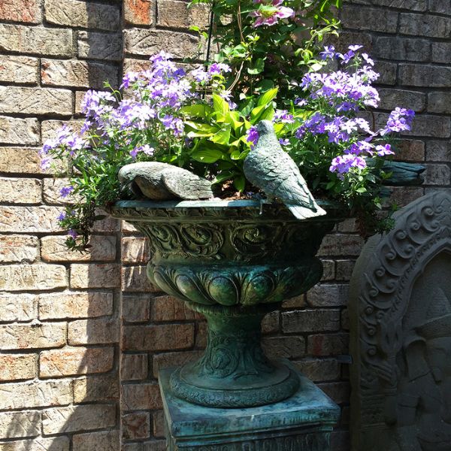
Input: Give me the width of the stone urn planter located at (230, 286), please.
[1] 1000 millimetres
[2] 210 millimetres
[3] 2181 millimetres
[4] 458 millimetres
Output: [4]
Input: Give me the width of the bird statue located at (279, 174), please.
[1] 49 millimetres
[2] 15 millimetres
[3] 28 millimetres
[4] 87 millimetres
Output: [4]
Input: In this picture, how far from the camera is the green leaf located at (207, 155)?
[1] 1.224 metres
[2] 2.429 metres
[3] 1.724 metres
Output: [3]
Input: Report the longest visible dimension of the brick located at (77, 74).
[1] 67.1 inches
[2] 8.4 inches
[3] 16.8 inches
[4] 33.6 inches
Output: [2]
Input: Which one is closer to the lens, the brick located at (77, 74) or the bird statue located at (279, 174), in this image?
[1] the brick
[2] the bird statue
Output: [2]
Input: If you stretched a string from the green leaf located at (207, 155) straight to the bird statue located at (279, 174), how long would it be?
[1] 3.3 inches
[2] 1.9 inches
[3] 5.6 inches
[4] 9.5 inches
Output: [4]
